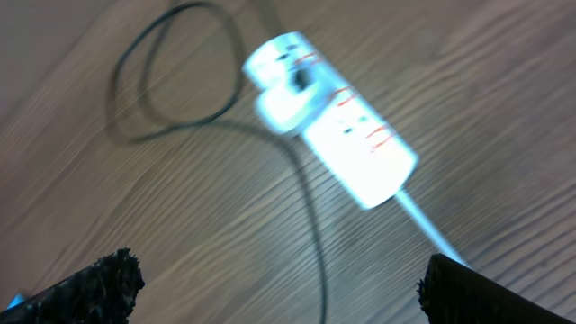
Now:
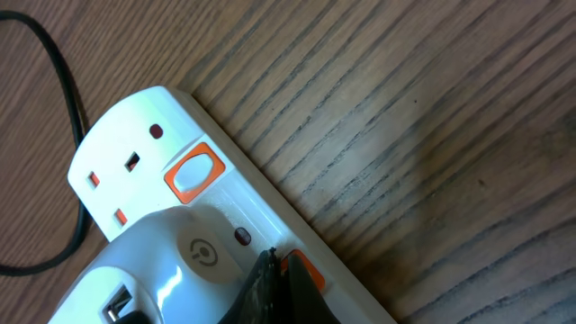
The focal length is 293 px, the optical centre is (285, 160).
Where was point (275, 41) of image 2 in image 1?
[336, 22]
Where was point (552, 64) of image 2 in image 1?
[427, 33]
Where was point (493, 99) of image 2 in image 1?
[410, 43]
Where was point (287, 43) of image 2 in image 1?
[340, 23]
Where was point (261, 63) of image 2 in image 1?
[329, 29]
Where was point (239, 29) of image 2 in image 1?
[321, 16]
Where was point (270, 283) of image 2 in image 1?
on the gripper
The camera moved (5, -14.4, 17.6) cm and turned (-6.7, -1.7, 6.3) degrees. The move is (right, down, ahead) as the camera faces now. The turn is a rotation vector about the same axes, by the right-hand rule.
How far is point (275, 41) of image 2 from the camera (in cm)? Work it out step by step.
Same point in image 1: (336, 22)
Lens distortion: small
Without the rotation = (336, 22) rotated by (6.7, 1.7, -6.3) degrees = (330, -29)
Parallax in y = -29 − 41 = -70 px
Pixels from centre = -29 − 160 = -189 px
Depth = (focal length × move down − pixels from centre × move ahead) ÷ parallax = (293 × (-14.4) − (-189) × 17.6) ÷ (-70) = (-4219.2 − (-3326.4)) ÷ (-70) = -892.8 ÷ (-70) = 12.8 cm
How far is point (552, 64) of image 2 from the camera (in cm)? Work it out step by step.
Same point in image 1: (427, 33)
Lens distortion: small
Without the rotation = (427, 33) rotated by (6.7, 1.7, -6.3) degrees = (429, -29)
Parallax in x = 429 − 552 = -123 px
Pixels from centre = 429 − 285 = 144 px
Depth = (focal length × move right − pixels from centre × move ahead) ÷ parallax = (293 × 5 − 144 × 17.6) ÷ (-123) = (1465 − 2534.4) ÷ (-123) = -1069.4 ÷ (-123) = 8.7 cm
